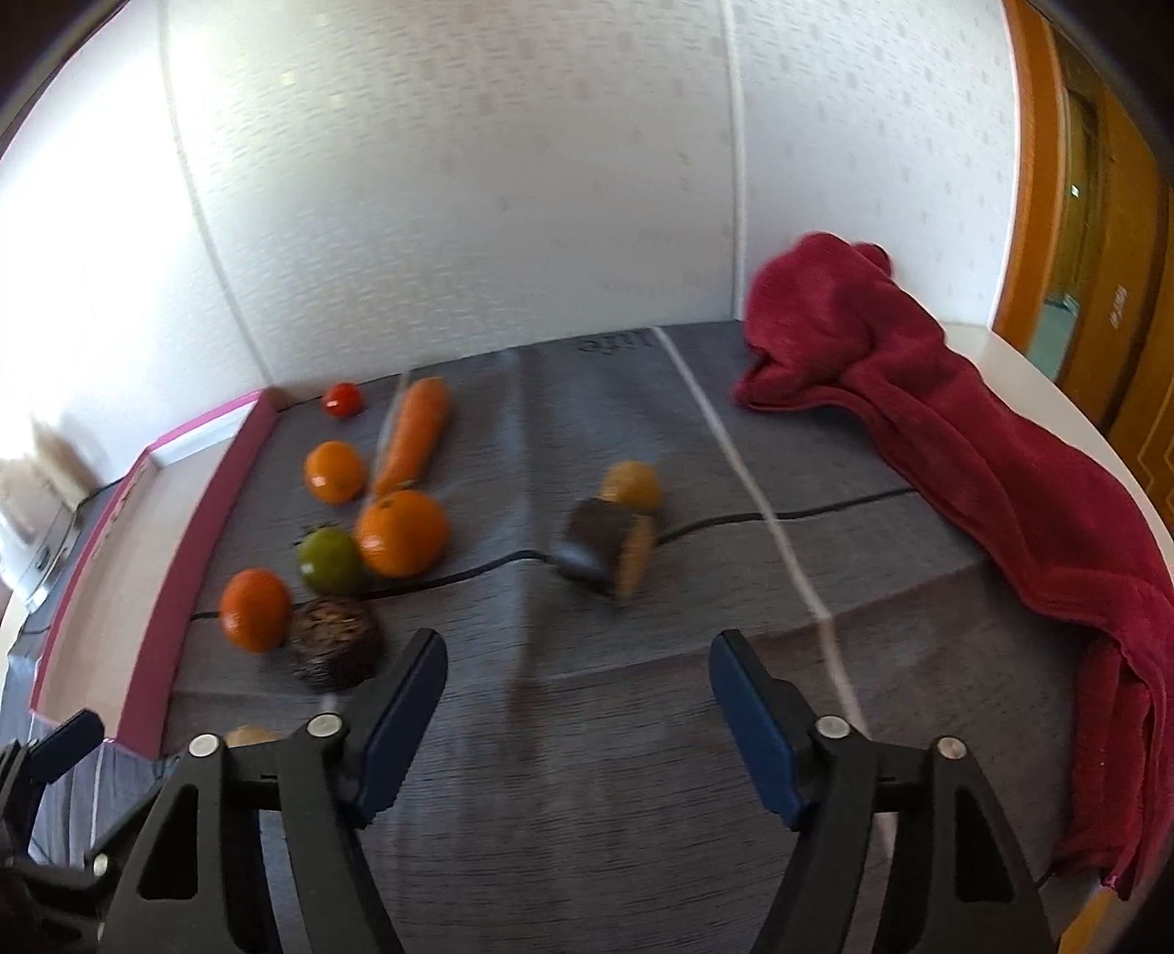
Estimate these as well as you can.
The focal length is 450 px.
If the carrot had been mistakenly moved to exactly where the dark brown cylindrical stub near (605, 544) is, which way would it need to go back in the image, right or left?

left

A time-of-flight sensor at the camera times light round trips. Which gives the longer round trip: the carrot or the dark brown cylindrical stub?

the carrot

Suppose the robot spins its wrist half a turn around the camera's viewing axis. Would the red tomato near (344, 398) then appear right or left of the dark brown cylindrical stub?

right

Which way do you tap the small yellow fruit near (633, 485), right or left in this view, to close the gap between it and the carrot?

left

